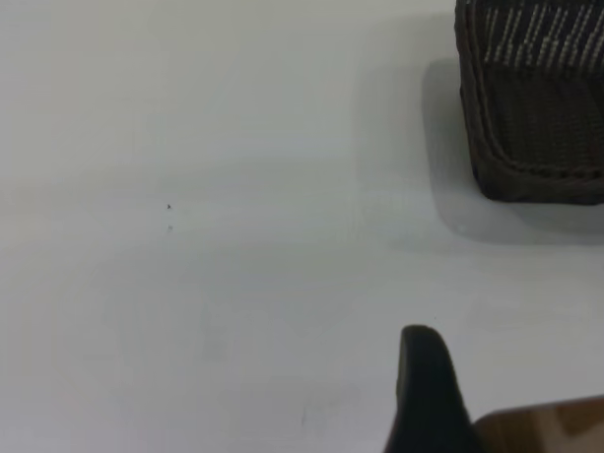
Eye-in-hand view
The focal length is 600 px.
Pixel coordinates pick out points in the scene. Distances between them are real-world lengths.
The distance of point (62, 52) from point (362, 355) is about 16.4 inches.
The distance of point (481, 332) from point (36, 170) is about 16.0 inches.
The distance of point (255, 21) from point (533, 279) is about 14.7 inches.
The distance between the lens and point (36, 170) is 21.5 inches.
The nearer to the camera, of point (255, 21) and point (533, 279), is point (533, 279).
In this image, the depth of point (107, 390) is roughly 17.9 inches.
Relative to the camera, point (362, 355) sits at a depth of 18.3 inches.
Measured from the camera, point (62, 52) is 23.9 inches away.
